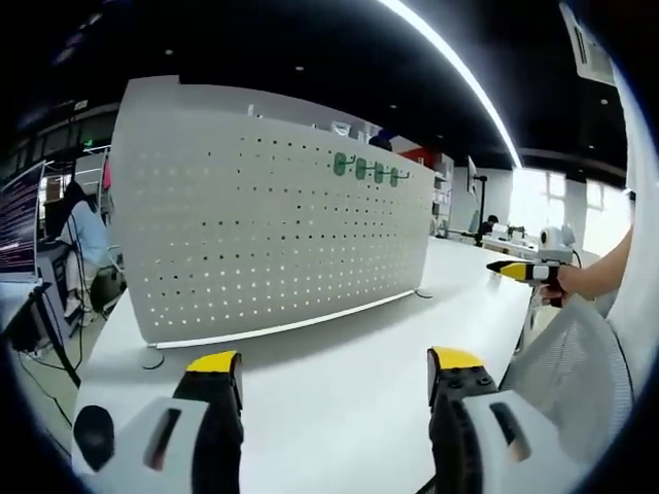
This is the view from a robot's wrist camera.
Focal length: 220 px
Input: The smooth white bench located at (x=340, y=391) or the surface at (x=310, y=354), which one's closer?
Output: The smooth white bench located at (x=340, y=391).
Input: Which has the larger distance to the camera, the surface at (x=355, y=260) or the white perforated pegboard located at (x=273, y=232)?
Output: The surface at (x=355, y=260).
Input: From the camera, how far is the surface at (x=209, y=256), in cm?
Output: About 29.0cm.
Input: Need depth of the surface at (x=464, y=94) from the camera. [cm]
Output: About 210.1cm.
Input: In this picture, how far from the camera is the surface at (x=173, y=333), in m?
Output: About 0.271m.
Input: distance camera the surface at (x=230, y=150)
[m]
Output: About 0.269m.
